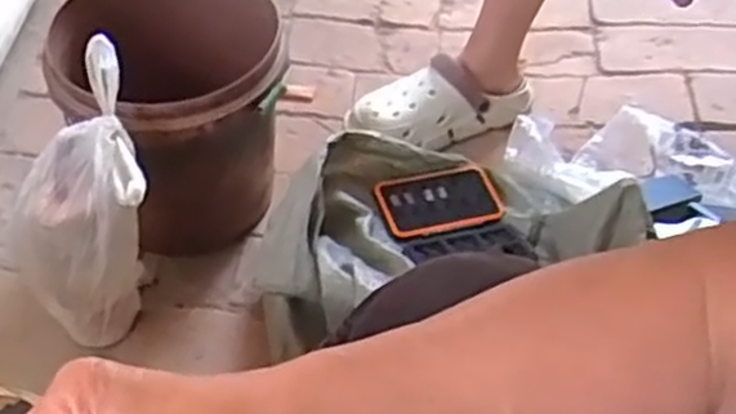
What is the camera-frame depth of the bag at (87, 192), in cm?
93.9
